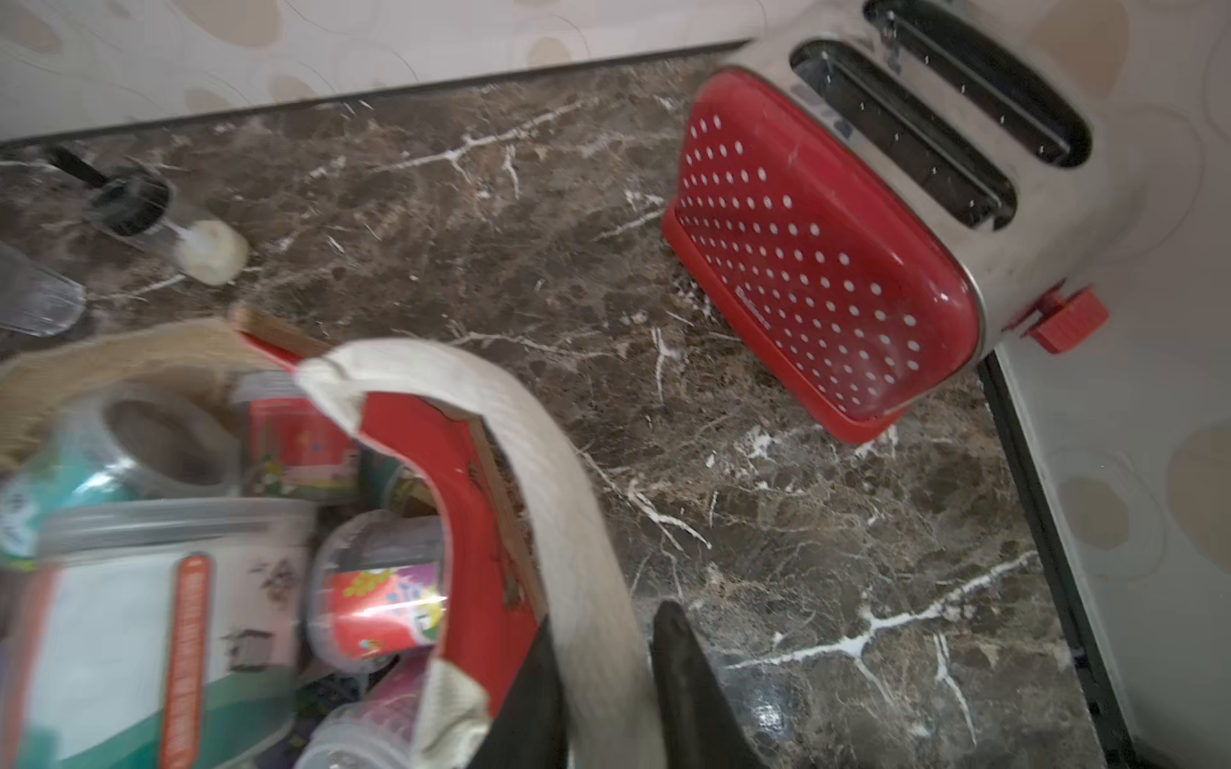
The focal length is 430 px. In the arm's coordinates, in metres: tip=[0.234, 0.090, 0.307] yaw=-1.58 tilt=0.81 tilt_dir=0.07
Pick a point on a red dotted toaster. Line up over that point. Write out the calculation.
Red dotted toaster: at (819, 266)
Where the gripper would land: (615, 626)
Error right in the image ≈ 0.118 m
Error up in the image ≈ 0.173 m
Image right, in the arm's axes = (cos(yaw), sin(yaw)) = (cos(-1.58), sin(-1.58)) = (-0.009, -1.000)
Image up, in the arm's axes = (-sin(yaw), cos(yaw)) = (1.000, -0.009)
Move = error right × image right + error up × image up = 0.118 × (-0.009, -1.000) + 0.173 × (1.000, -0.009) = (0.172, -0.120) m
Goal = tip + move = (0.234, 0.090) + (0.172, -0.120) = (0.406, -0.030) m
Length of the move = √(0.172² + (-0.120)²) = 0.210 m
Lined up before the move (within 0.02 m)? 0.210 ≥ 0.02, so no
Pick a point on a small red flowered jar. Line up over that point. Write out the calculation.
Small red flowered jar: at (372, 600)
Where the gripper would land: (615, 626)
Error right in the image ≈ -0.117 m
Error up in the image ≈ -0.006 m, after correcting for the viewing angle (in raw pixels, the point is above the landing spot)
Image right, in the arm's axes = (cos(yaw), sin(yaw)) = (cos(-1.58), sin(-1.58)) = (-0.009, -1.000)
Image up, in the arm's axes = (-sin(yaw), cos(yaw)) = (1.000, -0.009)
Move = error right × image right + error up × image up = -0.117 × (-0.009, -1.000) + (-0.006) × (1.000, -0.009) = (-0.005, 0.117) m
Goal = tip + move = (0.234, 0.090) + (-0.005, 0.117) = (0.229, 0.207) m
Length of the move = √((-0.005)² + 0.117²) = 0.117 m
Lined up before the move (within 0.02 m)? 0.117 ≥ 0.02, so no
